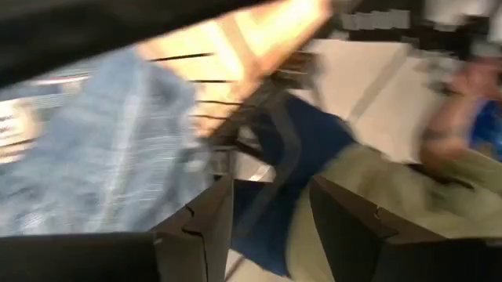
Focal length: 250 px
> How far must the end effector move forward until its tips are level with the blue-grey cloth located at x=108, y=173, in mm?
about 127 mm
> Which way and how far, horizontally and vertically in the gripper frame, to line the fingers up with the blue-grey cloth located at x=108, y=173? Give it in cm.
15.2 cm left; 5.7 cm down
